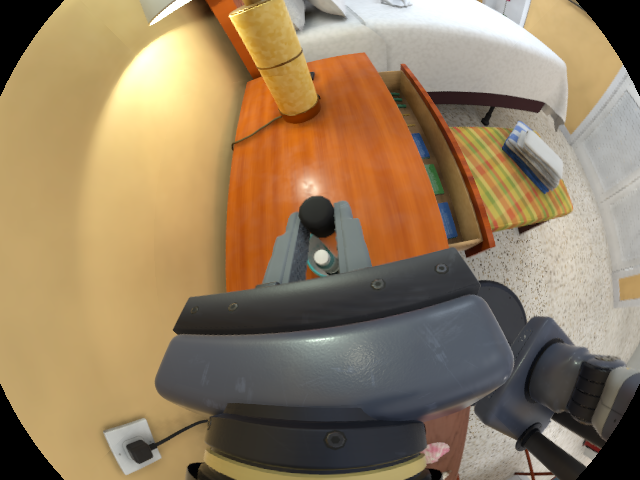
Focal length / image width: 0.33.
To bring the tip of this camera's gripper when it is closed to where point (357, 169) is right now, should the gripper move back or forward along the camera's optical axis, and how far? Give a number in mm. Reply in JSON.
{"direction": "forward", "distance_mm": 263}

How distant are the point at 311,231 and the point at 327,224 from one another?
0.01 m

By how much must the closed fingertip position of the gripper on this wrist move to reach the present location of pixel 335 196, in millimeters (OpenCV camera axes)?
(30, -70, 258)

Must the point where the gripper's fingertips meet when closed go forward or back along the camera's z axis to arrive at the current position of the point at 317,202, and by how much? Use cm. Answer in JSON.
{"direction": "back", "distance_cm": 2.1}

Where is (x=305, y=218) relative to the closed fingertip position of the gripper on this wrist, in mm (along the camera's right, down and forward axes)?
(-10, 2, -22)

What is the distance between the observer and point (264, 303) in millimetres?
67

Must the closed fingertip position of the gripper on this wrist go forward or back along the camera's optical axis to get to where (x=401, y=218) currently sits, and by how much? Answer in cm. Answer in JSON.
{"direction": "forward", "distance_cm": 21.8}

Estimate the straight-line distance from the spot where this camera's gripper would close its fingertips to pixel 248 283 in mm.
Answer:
310

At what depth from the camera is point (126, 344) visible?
189 millimetres

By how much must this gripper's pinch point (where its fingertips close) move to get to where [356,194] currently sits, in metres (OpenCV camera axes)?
(0.071, -0.073, 0.250)

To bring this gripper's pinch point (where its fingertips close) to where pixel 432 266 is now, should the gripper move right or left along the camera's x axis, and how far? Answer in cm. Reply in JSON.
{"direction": "right", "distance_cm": 3.4}

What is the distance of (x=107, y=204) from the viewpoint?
0.20m

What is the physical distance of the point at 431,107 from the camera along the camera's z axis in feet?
1.56

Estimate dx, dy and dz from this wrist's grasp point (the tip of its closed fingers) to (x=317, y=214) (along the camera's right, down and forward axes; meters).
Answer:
(-0.003, 0.000, -0.023)

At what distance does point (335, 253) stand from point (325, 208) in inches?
3.94

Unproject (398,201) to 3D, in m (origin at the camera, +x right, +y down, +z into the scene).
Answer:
(0.151, -0.074, 0.383)

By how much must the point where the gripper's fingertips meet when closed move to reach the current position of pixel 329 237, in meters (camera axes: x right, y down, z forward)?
(0.006, 0.014, 0.007)

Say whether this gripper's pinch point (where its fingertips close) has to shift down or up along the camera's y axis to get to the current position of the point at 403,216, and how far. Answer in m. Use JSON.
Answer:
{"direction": "up", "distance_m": 0.028}

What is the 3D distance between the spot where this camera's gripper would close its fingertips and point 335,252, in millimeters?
72
